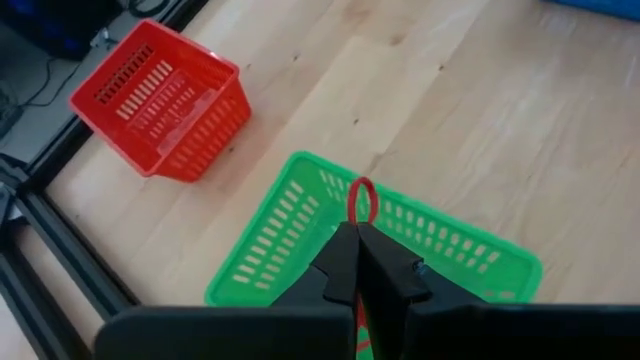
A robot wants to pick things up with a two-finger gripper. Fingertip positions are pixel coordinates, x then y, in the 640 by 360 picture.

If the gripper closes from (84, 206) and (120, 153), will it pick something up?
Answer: No

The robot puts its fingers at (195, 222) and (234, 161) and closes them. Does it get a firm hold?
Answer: No

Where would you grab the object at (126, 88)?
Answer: [[194, 86], [228, 52]]

